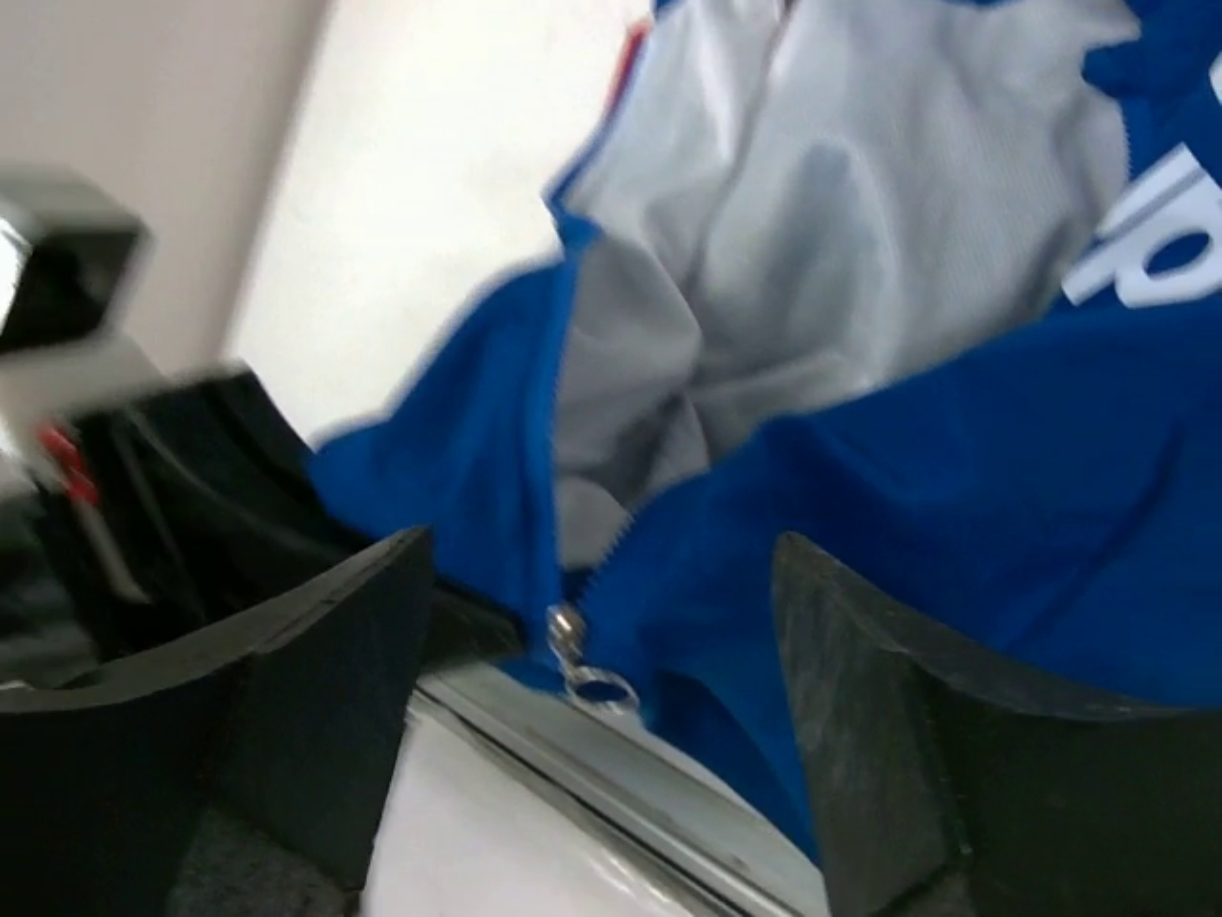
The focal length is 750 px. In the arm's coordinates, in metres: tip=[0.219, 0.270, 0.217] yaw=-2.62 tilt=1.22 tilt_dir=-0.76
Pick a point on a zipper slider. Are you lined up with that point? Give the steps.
Zipper slider: pixel (596, 688)
Where the gripper would land if lowered straight down: (919, 596)
Offset right in the image ~ -0.054 m
Offset up in the image ~ -0.031 m
Image right, in the arm's axes = (cos(yaw), sin(yaw)) = (cos(-2.62), sin(-2.62)) = (-0.867, -0.498)
Image up, in the arm's axes = (-sin(yaw), cos(yaw)) = (0.498, -0.867)
Move = offset right * image right + offset up * image up = -0.054 * (-0.867, -0.498) + (-0.031) * (0.498, -0.867) = (0.031, 0.054) m
New position = tip + move = (0.219, 0.270) + (0.031, 0.054) = (0.250, 0.324) m
Length of the move = sqrt(0.031**2 + 0.054**2) = 0.062 m
Lined up (within 0.02 m)? 0.062 >= 0.02, so no
